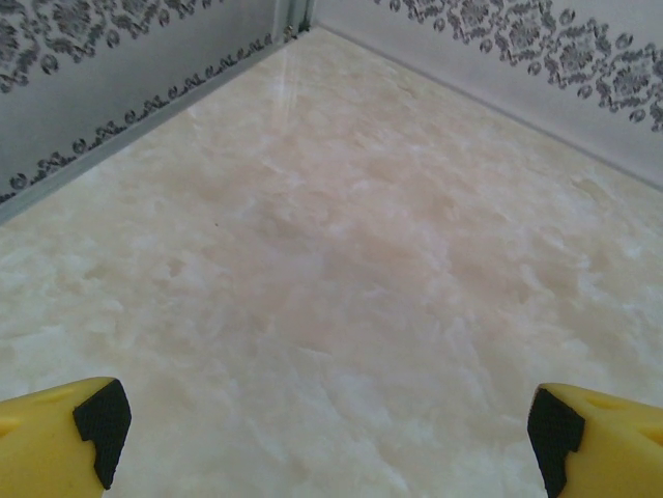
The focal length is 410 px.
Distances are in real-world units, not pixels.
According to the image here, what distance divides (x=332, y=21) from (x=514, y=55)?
0.233 metres

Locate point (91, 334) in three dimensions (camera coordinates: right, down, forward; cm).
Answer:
(-13.6, 4.8, 23.6)

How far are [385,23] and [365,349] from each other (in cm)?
42.7

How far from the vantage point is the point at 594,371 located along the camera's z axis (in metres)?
0.285

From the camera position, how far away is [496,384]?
266mm

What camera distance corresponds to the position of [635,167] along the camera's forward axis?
46.3cm

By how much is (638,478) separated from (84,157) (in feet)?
1.416

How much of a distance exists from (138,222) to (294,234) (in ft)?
0.366

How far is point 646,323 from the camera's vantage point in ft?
1.054

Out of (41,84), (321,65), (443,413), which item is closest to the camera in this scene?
(443,413)

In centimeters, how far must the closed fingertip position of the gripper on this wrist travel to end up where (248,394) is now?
15.3

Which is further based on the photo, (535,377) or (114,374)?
(535,377)

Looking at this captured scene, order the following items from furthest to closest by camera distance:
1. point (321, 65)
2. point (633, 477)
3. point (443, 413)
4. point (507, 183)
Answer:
point (321, 65), point (507, 183), point (443, 413), point (633, 477)

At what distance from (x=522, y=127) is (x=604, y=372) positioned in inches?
11.30

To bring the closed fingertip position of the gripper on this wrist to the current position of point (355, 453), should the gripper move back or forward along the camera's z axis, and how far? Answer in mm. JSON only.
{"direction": "forward", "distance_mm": 131}

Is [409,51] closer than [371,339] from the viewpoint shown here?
No

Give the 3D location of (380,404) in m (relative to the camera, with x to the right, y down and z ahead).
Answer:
(0.034, 0.091, 0.244)

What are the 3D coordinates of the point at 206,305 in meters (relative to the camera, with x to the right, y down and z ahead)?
(-0.075, 0.034, 0.260)

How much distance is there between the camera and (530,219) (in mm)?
369

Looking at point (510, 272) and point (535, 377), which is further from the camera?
point (510, 272)

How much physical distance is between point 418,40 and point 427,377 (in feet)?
1.372

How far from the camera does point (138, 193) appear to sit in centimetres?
30.3

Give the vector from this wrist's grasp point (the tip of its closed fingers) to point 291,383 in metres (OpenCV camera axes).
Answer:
(-0.020, 0.043, 0.147)

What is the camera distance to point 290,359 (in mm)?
250

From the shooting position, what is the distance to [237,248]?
29.1 cm

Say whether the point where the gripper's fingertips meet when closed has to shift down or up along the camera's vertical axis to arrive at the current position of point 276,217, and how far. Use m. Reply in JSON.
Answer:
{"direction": "up", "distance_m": 0.061}

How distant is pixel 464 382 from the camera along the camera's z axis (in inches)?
10.33
